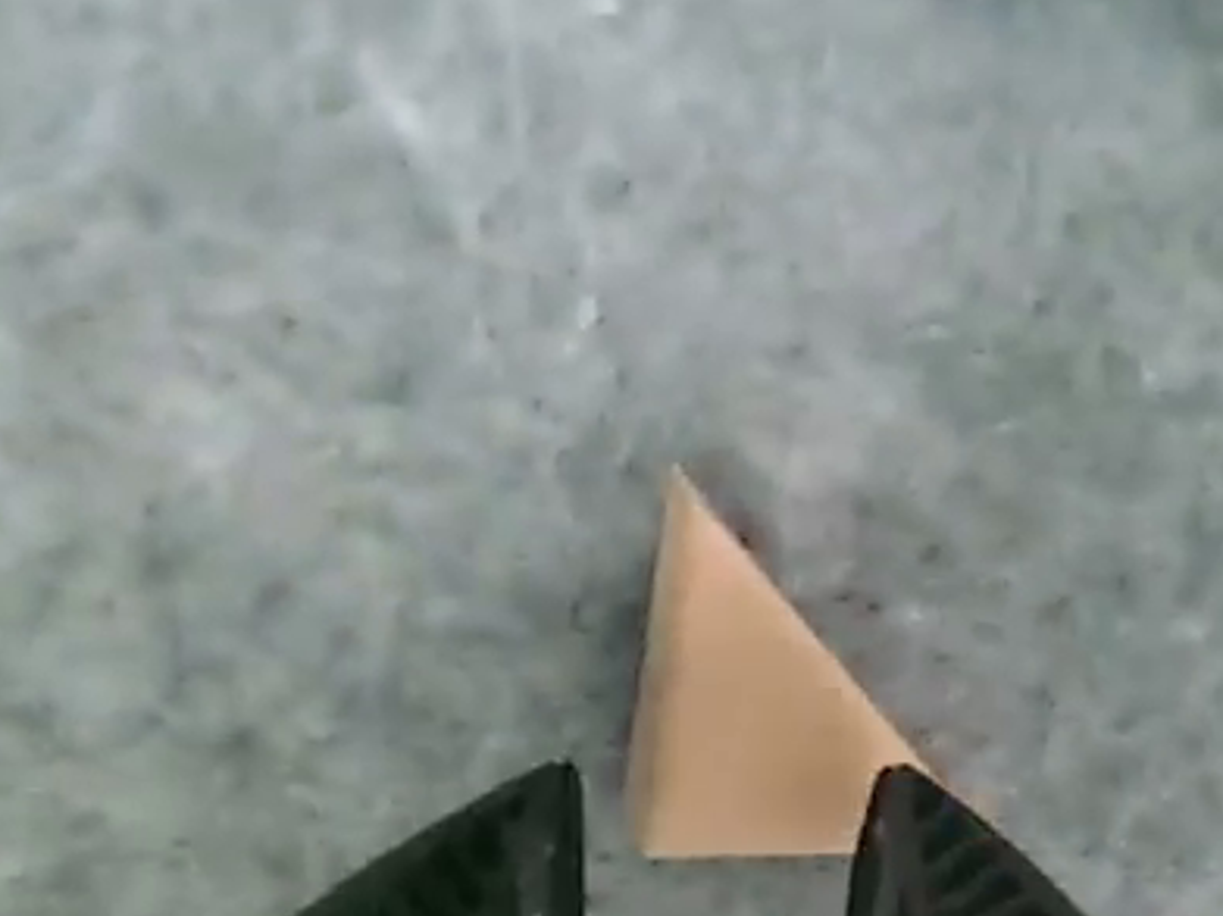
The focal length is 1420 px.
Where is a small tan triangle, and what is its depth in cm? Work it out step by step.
Position in the image: (720, 726)
Opposite edges: (629, 771), (805, 626)
Size in the image = √((805 − 629)² + (771 − 626)²) = 228 px
Physical size ≈ 2.1 cm
Distance = focal length × physical size / size in the image = 1420 × 2.1 / 228 = 13.1 cm
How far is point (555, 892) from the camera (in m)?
0.119
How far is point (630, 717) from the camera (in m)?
0.133
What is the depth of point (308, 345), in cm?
11.6
